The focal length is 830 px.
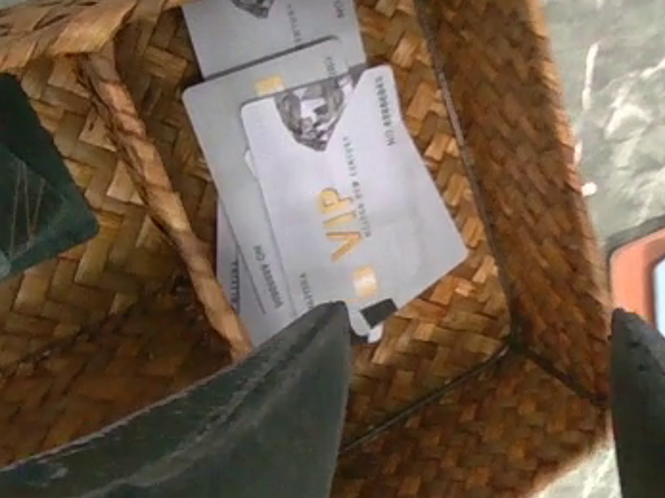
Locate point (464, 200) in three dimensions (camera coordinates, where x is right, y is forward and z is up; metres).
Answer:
(0.052, 0.321, 0.019)

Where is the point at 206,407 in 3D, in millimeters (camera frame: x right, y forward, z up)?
(-14, 101, -18)

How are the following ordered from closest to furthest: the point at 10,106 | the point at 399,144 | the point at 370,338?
the point at 10,106, the point at 399,144, the point at 370,338

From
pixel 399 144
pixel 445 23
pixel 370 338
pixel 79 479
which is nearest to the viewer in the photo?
pixel 79 479

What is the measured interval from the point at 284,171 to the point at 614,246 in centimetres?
16.2

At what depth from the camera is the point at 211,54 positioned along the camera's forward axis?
269 mm

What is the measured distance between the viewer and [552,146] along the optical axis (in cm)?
24.2

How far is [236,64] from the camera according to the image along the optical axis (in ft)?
0.89

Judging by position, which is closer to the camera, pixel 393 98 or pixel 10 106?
pixel 10 106

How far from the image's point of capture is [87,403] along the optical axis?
0.24m

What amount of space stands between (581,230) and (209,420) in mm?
181

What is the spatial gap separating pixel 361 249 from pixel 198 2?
101 millimetres

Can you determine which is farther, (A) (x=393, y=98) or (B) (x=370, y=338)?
(B) (x=370, y=338)

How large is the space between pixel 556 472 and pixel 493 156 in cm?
11.3

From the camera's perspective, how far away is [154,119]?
274 mm

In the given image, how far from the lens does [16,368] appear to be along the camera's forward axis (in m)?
0.27

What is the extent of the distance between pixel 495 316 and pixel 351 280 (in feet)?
0.23

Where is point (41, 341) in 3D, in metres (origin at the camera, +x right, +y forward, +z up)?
(-0.087, 0.280, -0.028)

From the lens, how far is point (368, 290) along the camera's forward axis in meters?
0.31

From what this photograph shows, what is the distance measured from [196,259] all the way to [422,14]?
134mm

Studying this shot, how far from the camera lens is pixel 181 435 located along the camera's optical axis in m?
0.09

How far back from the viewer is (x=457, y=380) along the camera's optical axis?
343 mm

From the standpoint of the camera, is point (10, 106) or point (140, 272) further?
point (140, 272)
